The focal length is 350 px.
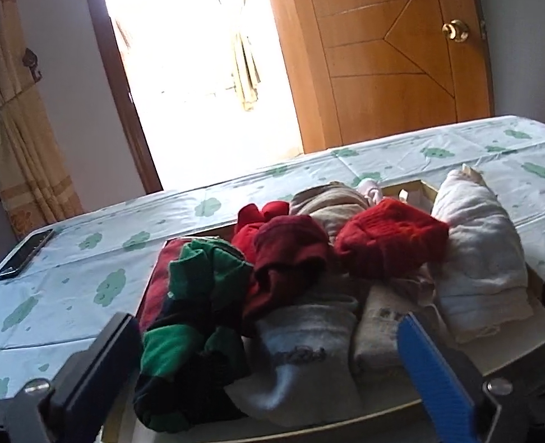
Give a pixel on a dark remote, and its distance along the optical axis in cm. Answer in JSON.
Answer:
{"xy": [24, 254], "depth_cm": 56.7}

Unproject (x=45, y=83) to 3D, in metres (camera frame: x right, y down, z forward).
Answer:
(-0.852, -0.529, 1.027)

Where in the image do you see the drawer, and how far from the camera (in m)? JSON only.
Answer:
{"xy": [254, 441], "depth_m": 0.151}

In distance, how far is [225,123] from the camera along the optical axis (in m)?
3.158

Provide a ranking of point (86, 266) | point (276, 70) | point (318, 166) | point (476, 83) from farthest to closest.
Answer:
point (276, 70) > point (476, 83) > point (318, 166) > point (86, 266)

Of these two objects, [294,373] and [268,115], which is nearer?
[294,373]

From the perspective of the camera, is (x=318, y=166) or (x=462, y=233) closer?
(x=462, y=233)

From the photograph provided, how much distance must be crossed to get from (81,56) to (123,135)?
377mm

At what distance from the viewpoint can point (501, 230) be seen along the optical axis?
7.65 inches

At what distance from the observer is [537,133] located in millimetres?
541

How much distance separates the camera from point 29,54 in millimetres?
934

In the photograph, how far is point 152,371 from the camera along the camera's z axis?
177mm

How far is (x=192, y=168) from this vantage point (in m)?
3.022

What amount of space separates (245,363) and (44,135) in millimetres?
1215

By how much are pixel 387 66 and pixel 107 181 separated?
1139mm

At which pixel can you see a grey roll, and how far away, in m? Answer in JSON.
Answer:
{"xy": [304, 354], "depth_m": 0.172}

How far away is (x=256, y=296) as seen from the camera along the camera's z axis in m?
0.208

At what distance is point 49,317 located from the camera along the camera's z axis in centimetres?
35.8

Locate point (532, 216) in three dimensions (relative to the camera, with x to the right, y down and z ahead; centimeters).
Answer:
(29.9, -0.7, 31.5)

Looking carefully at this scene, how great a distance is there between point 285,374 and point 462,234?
0.479 feet
